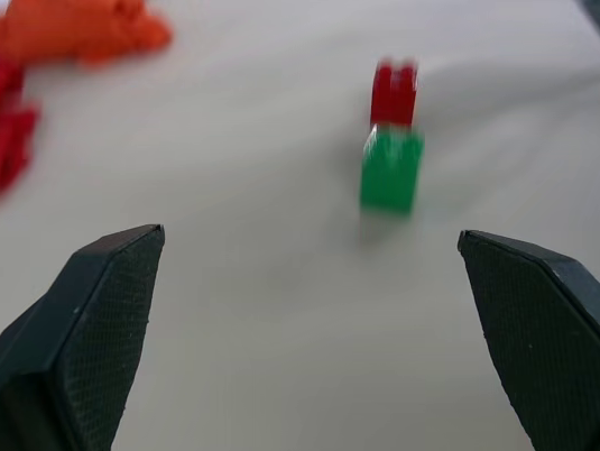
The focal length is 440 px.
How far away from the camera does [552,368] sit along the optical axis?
71 mm

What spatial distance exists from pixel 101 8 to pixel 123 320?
0.472m

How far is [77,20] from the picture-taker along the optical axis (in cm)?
44.3

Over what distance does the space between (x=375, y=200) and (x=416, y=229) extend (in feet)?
0.106

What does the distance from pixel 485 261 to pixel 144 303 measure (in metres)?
0.071

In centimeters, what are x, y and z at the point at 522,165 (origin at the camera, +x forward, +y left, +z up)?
(29.1, -14.4, 3.9)

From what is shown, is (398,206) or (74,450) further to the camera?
(398,206)

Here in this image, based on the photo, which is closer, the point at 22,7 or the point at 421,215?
the point at 421,215

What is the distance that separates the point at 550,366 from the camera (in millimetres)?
71

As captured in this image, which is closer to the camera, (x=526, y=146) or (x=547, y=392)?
(x=547, y=392)

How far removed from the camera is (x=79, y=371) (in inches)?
2.38

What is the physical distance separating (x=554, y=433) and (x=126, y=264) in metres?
0.075

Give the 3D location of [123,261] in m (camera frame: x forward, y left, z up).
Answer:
(0.076, 0.031, -0.006)

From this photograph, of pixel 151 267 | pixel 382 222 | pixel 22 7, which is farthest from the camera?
pixel 22 7

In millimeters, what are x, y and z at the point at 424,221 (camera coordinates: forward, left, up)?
(255, -71, 2)

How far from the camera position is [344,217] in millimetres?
263

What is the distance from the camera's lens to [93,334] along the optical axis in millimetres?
64

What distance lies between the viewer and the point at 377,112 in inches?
12.87

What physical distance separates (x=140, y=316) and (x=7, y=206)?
0.283 metres

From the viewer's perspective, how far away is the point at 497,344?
0.287 ft

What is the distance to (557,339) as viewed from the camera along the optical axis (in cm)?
7.0

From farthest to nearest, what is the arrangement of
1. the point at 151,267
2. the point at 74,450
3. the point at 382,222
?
the point at 382,222 → the point at 151,267 → the point at 74,450

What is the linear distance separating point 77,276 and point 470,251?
0.081m
